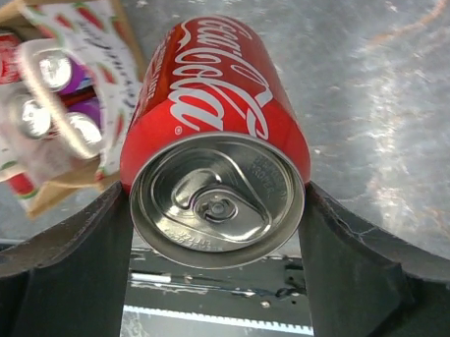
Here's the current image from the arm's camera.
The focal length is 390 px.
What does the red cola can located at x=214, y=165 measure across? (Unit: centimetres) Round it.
6 centimetres.
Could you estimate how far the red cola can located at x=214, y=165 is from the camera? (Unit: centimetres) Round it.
12 centimetres.
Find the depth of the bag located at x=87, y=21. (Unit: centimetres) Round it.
42 centimetres.
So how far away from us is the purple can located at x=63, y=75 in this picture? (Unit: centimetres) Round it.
40 centimetres.
